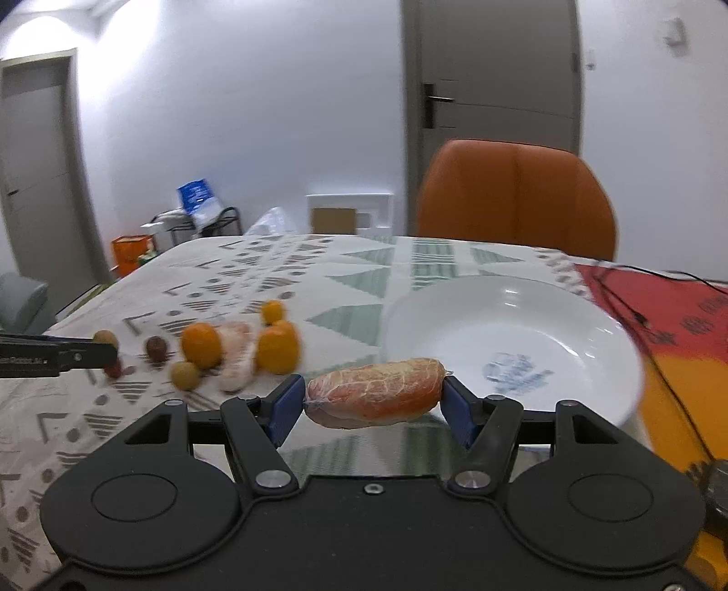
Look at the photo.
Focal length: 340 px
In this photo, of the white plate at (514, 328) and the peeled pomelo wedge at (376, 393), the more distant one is the white plate.
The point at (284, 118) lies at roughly 159.2 cm from the camera.
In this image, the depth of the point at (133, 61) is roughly 145.9 cm.
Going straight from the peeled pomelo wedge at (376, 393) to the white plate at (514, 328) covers 22.0 cm.
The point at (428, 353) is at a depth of 26.9 cm.
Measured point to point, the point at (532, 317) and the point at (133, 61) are 275.5 cm apart.
